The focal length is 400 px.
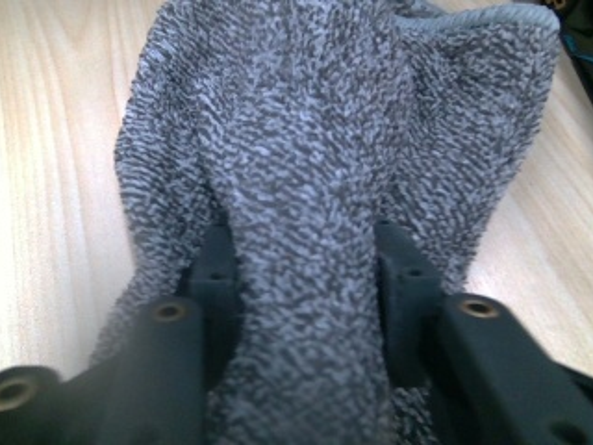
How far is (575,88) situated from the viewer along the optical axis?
142mm

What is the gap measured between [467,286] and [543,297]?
0.105 ft

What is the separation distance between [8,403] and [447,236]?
90mm

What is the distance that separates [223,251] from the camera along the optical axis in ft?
0.275

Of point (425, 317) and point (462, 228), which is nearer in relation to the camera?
point (425, 317)

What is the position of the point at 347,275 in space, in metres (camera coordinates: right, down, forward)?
(0.010, 0.010, 0.078)

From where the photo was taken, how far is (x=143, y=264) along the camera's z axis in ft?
0.305

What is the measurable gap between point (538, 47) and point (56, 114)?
0.497ft

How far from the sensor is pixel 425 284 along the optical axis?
7.4cm

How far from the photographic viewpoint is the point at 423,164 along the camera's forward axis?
0.103 metres

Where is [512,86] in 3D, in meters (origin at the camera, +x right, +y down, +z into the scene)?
(0.054, -0.034, 0.106)

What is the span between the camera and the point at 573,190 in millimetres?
128

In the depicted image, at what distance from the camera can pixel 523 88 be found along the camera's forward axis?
0.344 feet

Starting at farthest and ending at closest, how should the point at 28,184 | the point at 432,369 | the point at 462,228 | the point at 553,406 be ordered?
the point at 28,184, the point at 462,228, the point at 432,369, the point at 553,406

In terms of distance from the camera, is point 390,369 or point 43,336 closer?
point 390,369

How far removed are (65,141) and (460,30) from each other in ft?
0.429

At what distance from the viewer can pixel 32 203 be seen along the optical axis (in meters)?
0.127
